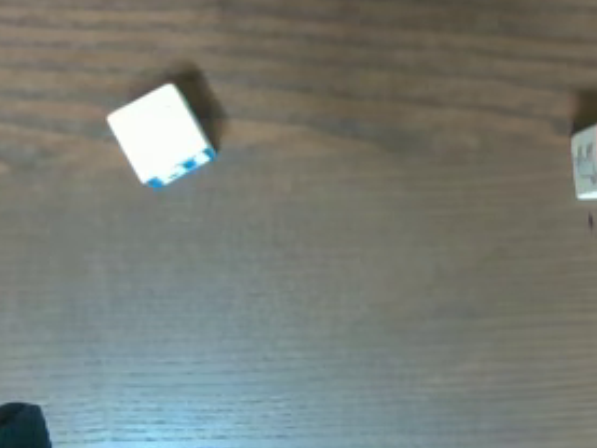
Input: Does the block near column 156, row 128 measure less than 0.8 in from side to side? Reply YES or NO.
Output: NO
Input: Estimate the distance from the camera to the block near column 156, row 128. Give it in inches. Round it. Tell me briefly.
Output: Maybe 11 in.
